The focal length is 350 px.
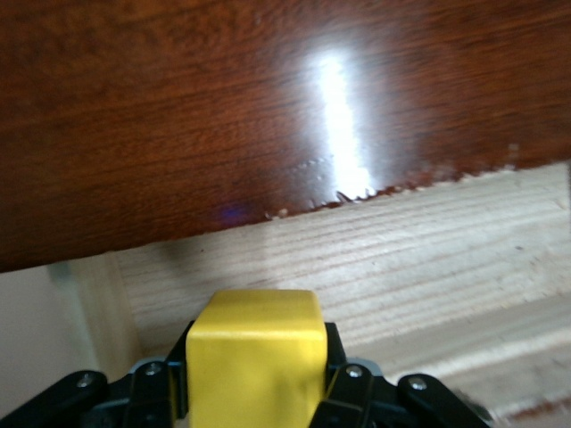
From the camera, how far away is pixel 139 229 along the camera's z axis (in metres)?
0.116

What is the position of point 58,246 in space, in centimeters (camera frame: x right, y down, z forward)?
(-7.6, 1.0, 11.3)

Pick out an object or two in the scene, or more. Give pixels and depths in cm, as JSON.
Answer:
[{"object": "pale tray floor", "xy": [401, 259], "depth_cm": 21.9}, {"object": "block", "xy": [254, 357], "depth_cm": 11.8}]

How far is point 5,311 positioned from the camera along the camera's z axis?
7.31 inches

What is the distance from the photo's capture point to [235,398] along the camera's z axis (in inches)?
4.70

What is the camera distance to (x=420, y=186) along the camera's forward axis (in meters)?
0.126

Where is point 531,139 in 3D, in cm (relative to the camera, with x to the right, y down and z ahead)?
(9.3, -2.9, 13.1)

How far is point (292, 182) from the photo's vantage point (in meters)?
0.121

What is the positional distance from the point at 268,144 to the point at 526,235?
205 millimetres

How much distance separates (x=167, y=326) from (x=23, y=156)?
12.7cm

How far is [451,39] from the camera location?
0.411ft

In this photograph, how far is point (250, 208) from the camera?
0.392ft

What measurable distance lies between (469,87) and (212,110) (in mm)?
94

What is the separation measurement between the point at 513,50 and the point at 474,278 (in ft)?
0.487

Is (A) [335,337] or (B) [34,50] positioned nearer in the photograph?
(B) [34,50]

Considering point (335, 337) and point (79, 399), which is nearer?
point (79, 399)

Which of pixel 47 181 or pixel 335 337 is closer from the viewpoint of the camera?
pixel 47 181

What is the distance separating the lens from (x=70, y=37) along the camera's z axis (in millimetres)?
109
